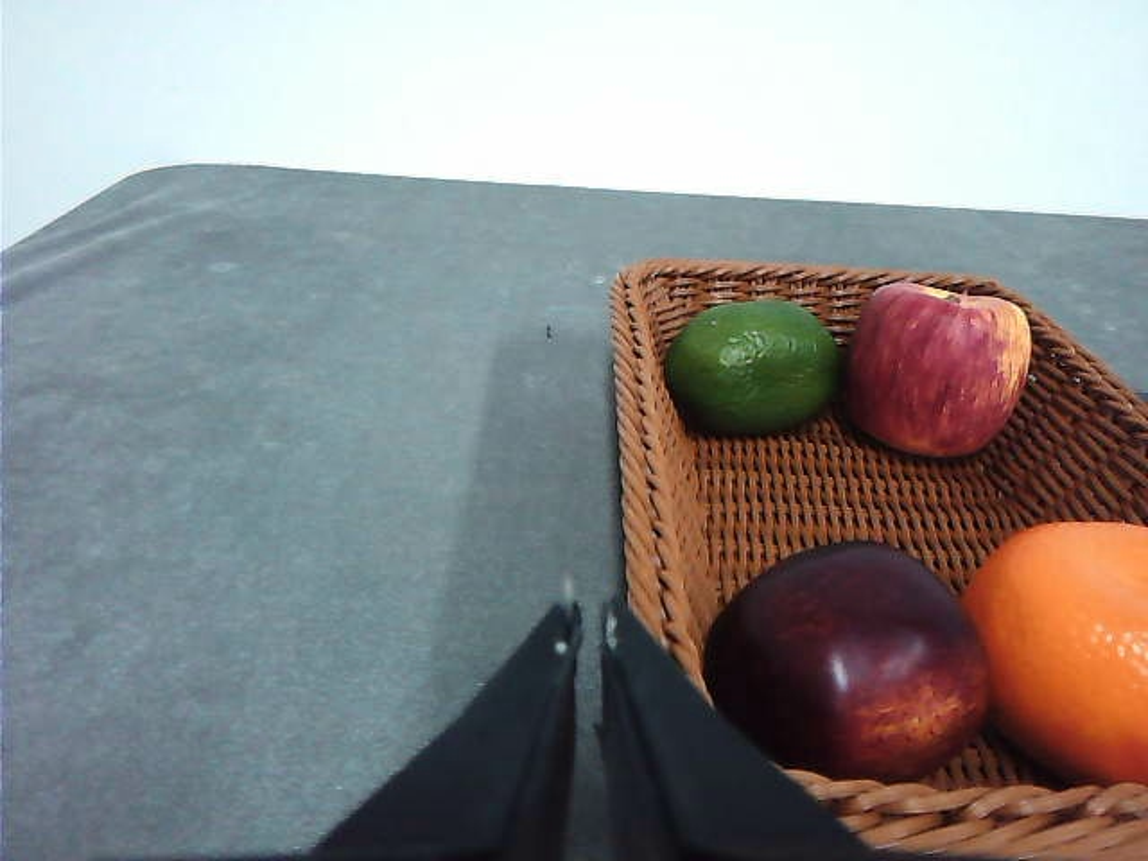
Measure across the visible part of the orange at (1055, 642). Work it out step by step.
Actual size ≈ 6.7 cm
Opposite edges: (1055, 524), (1055, 770)
Apparent size = 770 - 524 = 246 px
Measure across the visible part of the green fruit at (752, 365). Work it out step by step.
Actual size ≈ 5.7 cm
Opposite edges: (752, 302), (752, 433)
Apparent size = 433 - 302 = 131 px
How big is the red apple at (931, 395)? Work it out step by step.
Actual size ≈ 6.6 cm
Opposite edges: (922, 452), (949, 293)
Apparent size = sqrt((949 - 922)^2 + (452 - 293)^2) = 161 px
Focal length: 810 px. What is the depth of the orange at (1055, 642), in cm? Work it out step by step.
Distance = focal length * actual size / apparent size = 810 * 6.7 / 246 = 22.1 cm
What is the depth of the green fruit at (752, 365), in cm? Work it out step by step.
Distance = focal length * actual size / apparent size = 810 * 5.7 / 131 = 35.2 cm
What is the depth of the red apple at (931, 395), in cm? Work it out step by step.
Distance = focal length * actual size / apparent size = 810 * 6.6 / 161 = 33.2 cm
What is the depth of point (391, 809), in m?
0.075
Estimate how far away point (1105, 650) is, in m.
0.200
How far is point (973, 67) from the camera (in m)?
0.669
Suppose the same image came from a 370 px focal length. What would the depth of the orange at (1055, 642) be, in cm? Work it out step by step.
Distance = focal length * actual size / apparent size = 370 * 6.7 / 246 = 10.1 cm
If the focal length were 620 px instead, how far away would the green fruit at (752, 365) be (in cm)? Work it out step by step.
Distance = focal length * actual size / apparent size = 620 * 5.7 / 131 = 27.0 cm
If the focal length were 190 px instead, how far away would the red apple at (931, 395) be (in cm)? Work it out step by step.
Distance = focal length * actual size / apparent size = 190 * 6.6 / 161 = 7.8 cm
